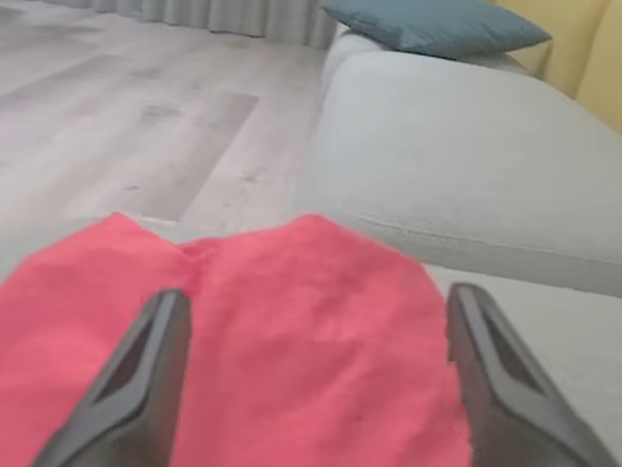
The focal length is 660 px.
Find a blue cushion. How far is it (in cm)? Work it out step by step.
Pixel: (433, 22)
Edges: (323, 5), (548, 40)
Size in the image = sqrt((548 - 323)^2 + (40 - 5)^2) = 228 px
Physical size ≈ 63.9 cm
Depth = focal length * physical size / size in the image = 660 * 63.9 / 228 = 185.0 cm
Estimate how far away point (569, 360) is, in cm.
40.6
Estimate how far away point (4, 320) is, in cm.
28.5
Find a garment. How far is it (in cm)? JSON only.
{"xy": [275, 410], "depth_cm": 23.5}
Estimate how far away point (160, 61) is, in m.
2.726
